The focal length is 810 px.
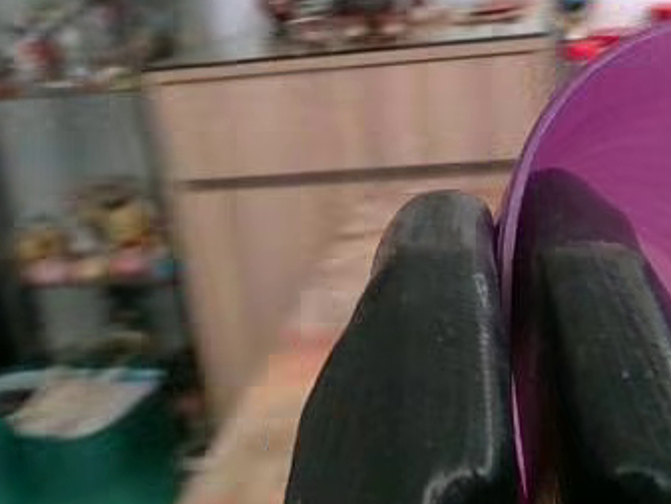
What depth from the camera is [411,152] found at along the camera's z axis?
1020 millimetres

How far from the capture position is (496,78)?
961mm

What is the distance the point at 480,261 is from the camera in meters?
0.074

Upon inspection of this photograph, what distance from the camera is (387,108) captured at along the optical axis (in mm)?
1005

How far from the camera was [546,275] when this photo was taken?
0.072 m

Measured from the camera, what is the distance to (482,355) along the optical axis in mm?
64

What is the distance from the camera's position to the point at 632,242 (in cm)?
7.7

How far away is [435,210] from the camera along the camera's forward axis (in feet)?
0.276

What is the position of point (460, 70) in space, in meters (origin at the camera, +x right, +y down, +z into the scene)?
(0.153, -0.222, 0.966)

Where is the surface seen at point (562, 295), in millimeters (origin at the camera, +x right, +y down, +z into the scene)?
(19, 4, 68)

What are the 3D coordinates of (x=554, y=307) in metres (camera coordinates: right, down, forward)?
(0.019, 0.005, 0.068)

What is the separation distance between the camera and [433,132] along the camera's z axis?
1004 mm
